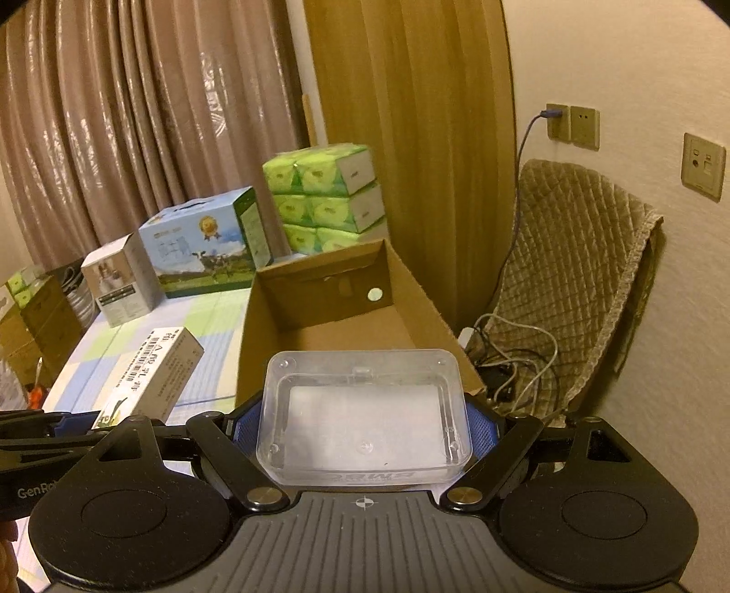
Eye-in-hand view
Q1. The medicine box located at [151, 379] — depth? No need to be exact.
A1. About 7 inches.

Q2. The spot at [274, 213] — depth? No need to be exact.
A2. About 34 inches.

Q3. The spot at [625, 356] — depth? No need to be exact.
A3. About 23 inches.

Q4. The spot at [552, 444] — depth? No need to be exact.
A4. About 3 inches.

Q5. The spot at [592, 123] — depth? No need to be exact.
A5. About 19 inches.

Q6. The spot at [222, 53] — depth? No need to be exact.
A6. About 43 inches.

